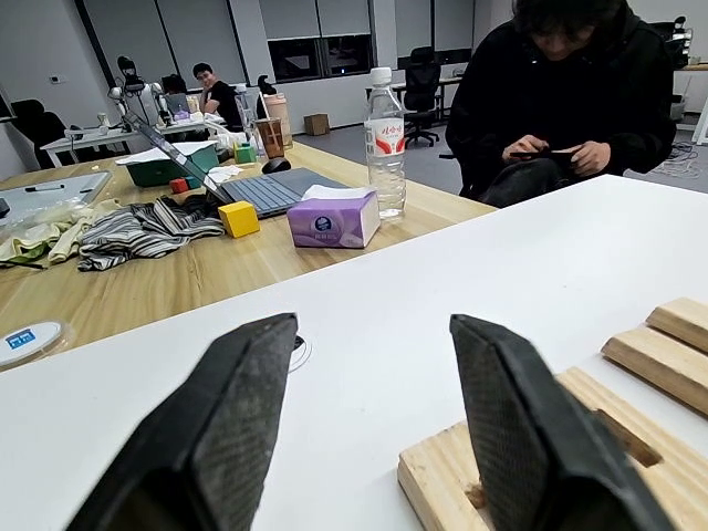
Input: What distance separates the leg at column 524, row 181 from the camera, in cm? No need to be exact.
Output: 80 cm
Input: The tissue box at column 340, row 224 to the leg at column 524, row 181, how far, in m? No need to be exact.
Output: 0.55 m
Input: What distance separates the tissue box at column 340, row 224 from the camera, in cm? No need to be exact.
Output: 48 cm
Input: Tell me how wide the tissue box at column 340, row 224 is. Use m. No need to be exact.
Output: 0.07 m
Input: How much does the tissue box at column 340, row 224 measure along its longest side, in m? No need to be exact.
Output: 0.14 m
